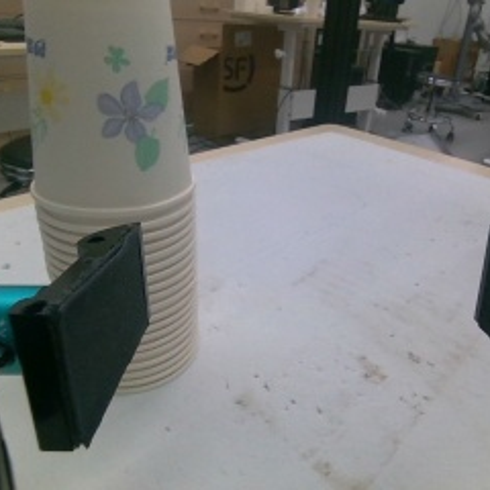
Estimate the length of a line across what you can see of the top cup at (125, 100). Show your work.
Physical size ≈ 5.6 cm
Endpoints: (32, 106), (180, 98)
Apparent size = √((180 - 32)² + (106 - 98)²) = 148 px
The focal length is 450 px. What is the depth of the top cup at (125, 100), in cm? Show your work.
Distance from the camera = focal length × physical size / apparent size = 450 × 5.6 / 148 = 17.0 cm
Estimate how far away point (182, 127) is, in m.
0.193
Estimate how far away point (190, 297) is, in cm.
22.8
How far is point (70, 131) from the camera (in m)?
0.164
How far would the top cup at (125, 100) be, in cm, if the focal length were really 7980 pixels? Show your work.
Distance from the camera = focal length × physical size / apparent size = 7980 × 5.6 / 148 = 301.9 cm
